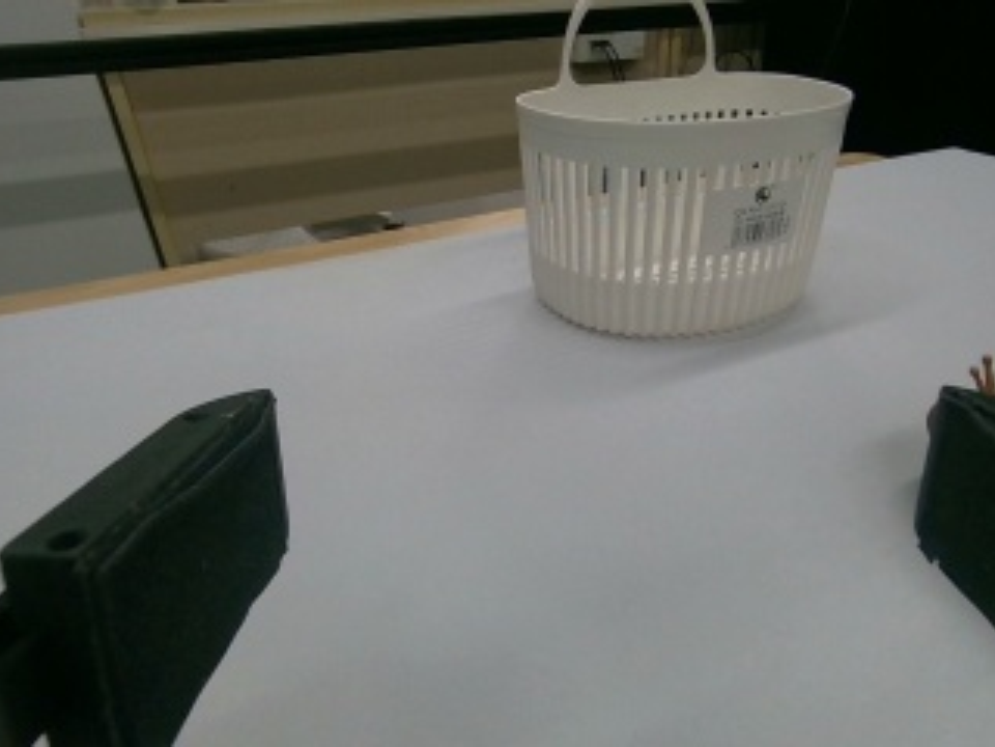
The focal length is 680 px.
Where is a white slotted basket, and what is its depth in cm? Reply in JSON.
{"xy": [682, 194], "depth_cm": 28.1}
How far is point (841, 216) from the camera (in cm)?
47.2
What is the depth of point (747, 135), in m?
0.27
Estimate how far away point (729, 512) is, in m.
0.22
